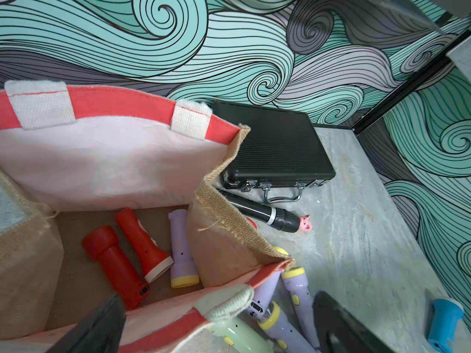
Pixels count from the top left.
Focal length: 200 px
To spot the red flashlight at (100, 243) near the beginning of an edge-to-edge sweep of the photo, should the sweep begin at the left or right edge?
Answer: Left
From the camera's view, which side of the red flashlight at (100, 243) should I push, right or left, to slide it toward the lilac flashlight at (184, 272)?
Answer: Left
